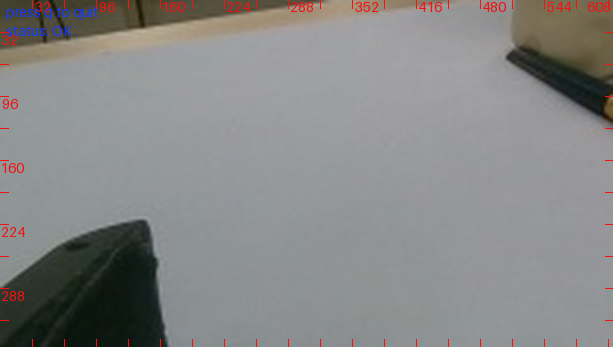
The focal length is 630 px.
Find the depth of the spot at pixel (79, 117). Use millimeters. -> Around 349 mm.
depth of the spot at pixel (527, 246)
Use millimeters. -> That's 249 mm.
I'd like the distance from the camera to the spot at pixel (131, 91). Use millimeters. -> Somewhere near 376 mm.
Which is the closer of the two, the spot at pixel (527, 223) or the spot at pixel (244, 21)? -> It's the spot at pixel (527, 223).
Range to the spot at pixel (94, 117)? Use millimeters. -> Maybe 349 mm.
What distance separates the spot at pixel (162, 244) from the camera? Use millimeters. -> The camera is 258 mm from the spot at pixel (162, 244).
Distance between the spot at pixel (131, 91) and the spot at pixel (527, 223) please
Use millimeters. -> About 236 mm.
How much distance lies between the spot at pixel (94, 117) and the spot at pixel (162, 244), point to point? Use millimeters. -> 121 mm
